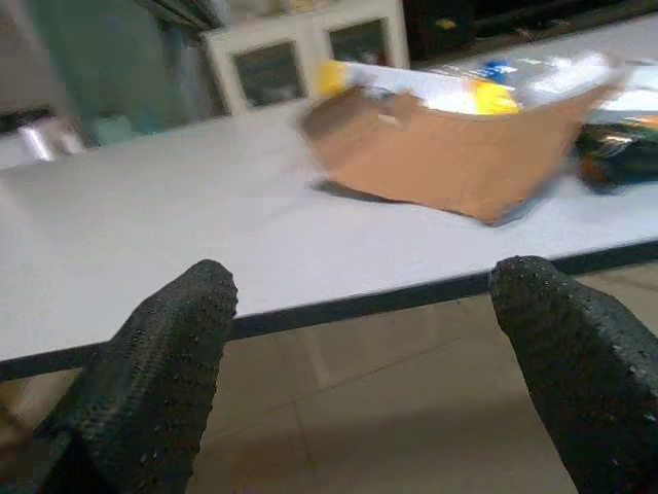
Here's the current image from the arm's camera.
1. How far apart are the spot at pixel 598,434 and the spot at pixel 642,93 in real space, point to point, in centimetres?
38.8
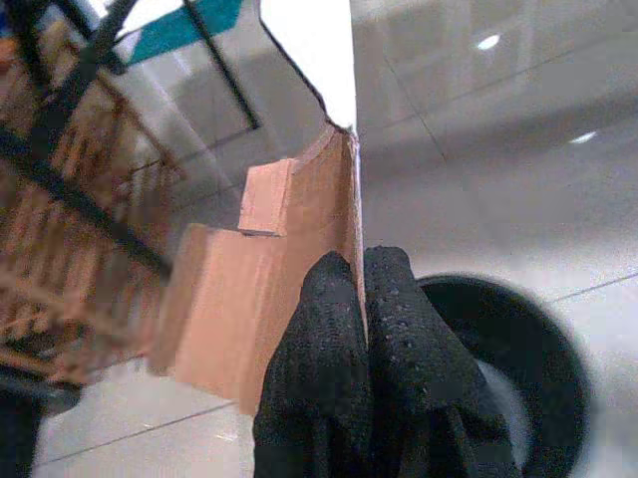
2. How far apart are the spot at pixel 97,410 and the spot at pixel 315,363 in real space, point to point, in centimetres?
91.4
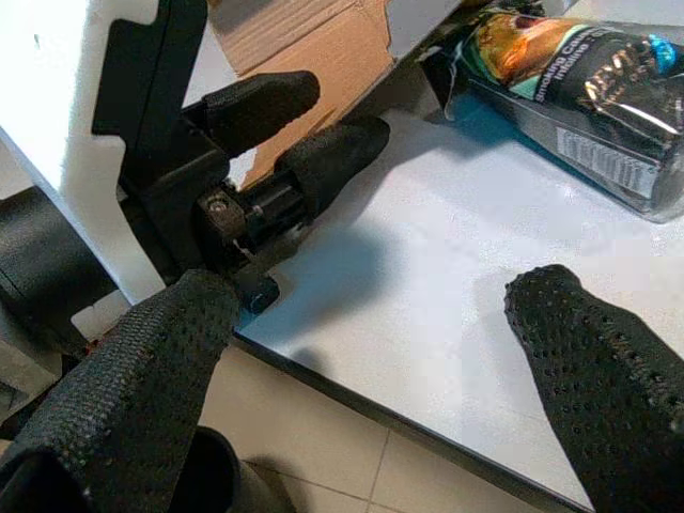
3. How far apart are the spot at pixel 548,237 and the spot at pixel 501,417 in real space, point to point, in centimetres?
5.7
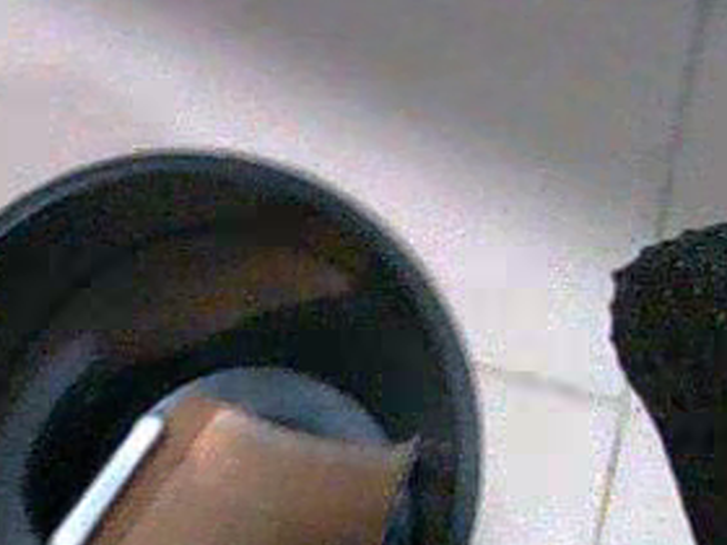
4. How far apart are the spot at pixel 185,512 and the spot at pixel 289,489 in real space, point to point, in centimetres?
6.1
